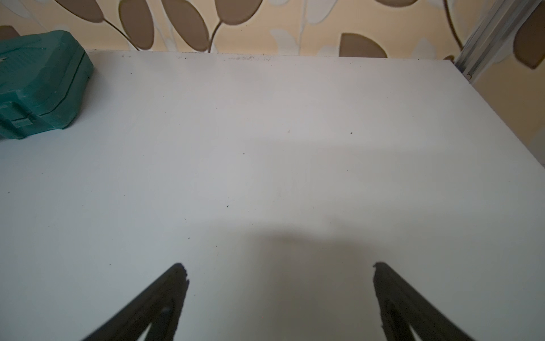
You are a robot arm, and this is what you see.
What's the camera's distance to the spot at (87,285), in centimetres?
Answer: In camera coordinates, the spot at (87,285) has a depth of 15.1 cm.
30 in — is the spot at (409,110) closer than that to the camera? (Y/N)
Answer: Y
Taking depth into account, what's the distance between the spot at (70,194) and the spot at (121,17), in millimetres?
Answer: The distance of the spot at (70,194) from the spot at (121,17) is about 339 mm.
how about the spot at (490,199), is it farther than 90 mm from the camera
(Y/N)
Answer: Y
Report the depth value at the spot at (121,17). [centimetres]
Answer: Relative to the camera, the spot at (121,17) sits at a depth of 35.9 cm.
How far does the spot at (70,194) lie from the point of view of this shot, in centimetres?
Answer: In this image, the depth of the spot at (70,194) is roughly 20.1 cm.
